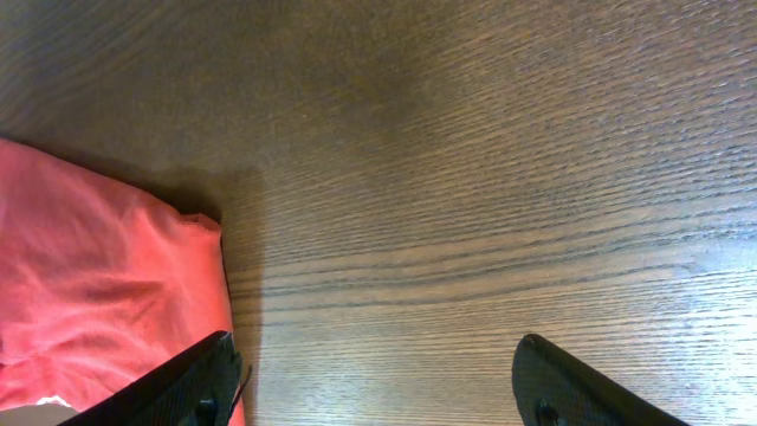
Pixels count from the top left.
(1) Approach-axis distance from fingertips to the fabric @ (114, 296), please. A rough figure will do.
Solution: 13 cm.
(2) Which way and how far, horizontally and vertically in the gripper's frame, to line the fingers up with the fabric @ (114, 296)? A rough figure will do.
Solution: 17 cm left and 8 cm down.
